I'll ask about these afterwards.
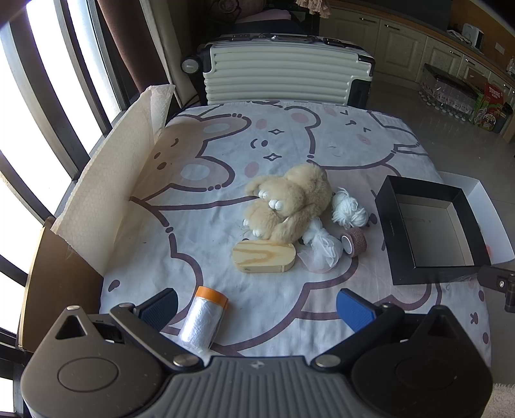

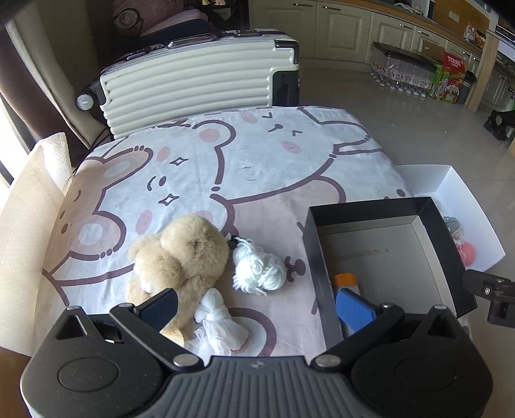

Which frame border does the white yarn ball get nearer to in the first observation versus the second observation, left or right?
Right
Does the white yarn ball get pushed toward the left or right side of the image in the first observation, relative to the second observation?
Right
